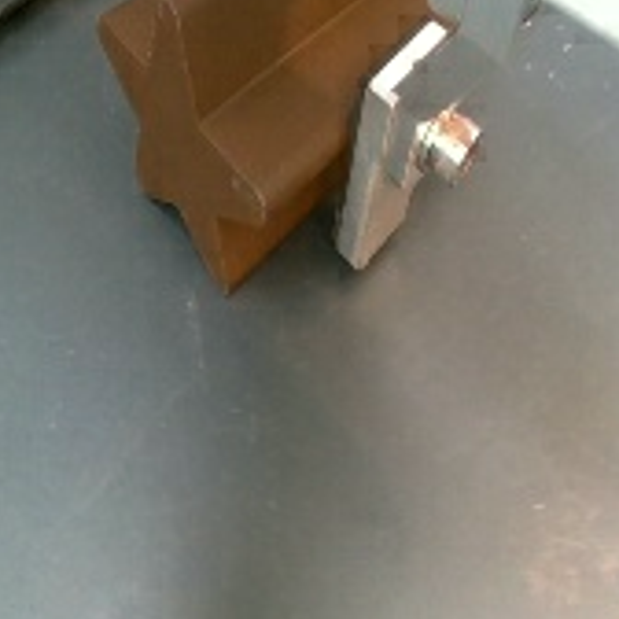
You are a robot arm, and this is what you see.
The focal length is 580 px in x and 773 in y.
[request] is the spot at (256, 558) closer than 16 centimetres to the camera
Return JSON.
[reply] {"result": true}
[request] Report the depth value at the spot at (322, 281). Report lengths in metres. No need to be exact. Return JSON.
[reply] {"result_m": 0.14}
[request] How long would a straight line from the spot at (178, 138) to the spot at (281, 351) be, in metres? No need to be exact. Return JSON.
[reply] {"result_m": 0.04}
